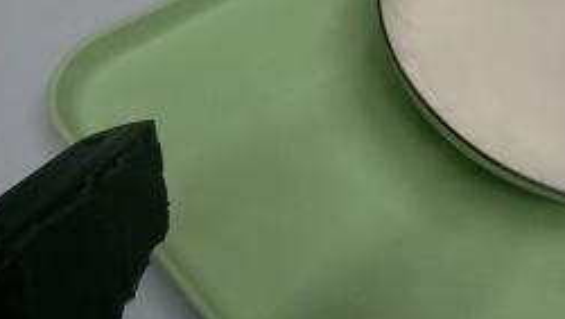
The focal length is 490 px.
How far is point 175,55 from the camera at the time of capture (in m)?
0.226

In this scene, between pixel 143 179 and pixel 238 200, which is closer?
pixel 143 179

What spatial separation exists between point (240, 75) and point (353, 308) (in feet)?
0.363

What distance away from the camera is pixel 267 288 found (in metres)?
0.181

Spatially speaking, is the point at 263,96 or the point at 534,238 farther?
the point at 263,96

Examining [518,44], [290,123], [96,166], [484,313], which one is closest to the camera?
[96,166]

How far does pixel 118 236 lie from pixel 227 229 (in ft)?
0.372

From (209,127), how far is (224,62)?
3.5 cm

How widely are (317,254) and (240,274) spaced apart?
2.9cm

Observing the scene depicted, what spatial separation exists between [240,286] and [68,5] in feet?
0.516

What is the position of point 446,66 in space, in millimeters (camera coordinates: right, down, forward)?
(78, -44, 223)

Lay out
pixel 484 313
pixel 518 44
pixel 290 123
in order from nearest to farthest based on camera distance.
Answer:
1. pixel 484 313
2. pixel 290 123
3. pixel 518 44

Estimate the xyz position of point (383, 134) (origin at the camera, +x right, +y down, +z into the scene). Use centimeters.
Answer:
(4.4, -1.1, 21.2)

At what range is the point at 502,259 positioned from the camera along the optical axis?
7.39 inches

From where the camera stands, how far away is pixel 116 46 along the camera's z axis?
22.2cm

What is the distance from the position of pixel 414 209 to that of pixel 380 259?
2.6 cm

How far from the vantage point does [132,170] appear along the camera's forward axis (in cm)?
8.1

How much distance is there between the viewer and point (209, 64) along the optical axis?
0.225 m

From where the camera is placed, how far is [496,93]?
0.219 meters

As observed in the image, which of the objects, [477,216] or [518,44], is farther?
[518,44]

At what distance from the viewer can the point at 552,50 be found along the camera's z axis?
23.3 cm

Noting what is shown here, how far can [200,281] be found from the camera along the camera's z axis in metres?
0.182

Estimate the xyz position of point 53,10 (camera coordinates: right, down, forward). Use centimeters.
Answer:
(-10.5, -7.0, 24.1)
